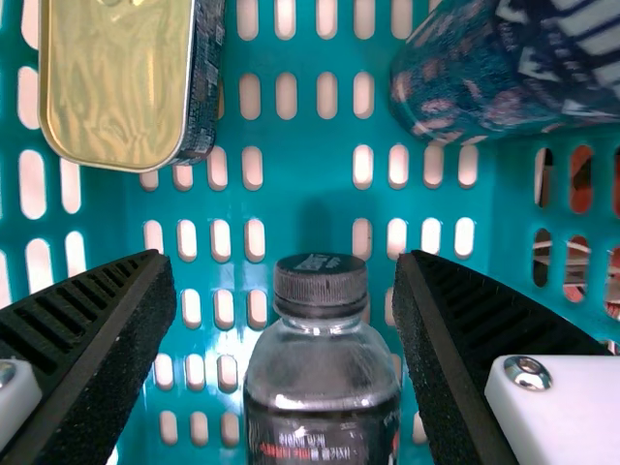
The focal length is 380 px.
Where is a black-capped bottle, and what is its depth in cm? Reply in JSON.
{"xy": [322, 388], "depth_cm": 14.0}
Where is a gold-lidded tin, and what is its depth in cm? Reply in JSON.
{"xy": [115, 77], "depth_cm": 13.7}
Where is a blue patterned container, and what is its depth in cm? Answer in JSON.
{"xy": [483, 87], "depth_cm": 10.3}
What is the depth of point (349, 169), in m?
0.19
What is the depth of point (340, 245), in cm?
19.8
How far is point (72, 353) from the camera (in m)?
0.07
